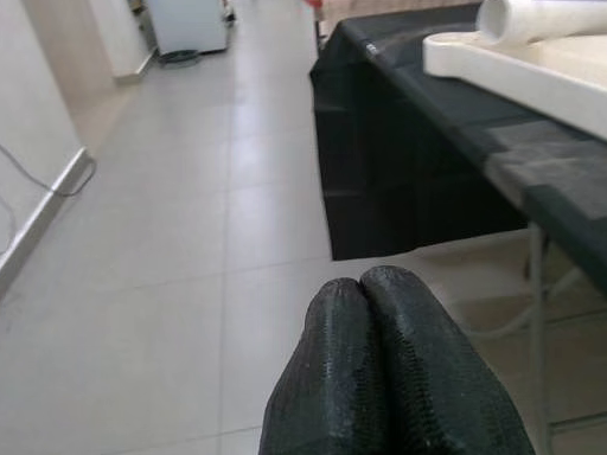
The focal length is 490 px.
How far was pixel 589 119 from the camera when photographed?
1.146ft

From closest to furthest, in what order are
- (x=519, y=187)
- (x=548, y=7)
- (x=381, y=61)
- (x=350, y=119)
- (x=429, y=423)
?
(x=429, y=423)
(x=519, y=187)
(x=548, y=7)
(x=381, y=61)
(x=350, y=119)

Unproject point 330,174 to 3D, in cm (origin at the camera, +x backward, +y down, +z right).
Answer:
(-101.0, -10.9, 5.9)

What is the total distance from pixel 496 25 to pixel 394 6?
83.4cm

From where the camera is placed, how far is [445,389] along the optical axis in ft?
0.200

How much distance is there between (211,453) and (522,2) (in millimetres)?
958

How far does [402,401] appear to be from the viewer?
0.206 ft

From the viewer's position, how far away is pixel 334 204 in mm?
1047

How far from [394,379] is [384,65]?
1.998ft

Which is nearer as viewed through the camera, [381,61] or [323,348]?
[323,348]

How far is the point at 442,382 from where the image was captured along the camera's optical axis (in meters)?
0.062

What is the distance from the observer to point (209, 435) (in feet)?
3.387

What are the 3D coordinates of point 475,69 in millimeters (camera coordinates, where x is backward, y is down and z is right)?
(-471, -157, 172)

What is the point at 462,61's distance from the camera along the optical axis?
0.485 m

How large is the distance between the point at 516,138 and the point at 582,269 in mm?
156

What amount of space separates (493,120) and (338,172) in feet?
1.966

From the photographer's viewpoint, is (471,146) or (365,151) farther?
(365,151)

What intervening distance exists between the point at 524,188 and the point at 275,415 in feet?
0.968

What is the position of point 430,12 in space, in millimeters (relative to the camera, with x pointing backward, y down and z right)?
(-846, -380, 227)

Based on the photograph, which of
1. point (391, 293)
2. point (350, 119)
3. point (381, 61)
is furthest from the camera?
point (350, 119)

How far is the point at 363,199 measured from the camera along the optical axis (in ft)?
3.425

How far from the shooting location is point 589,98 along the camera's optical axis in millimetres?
346

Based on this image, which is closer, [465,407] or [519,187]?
[465,407]
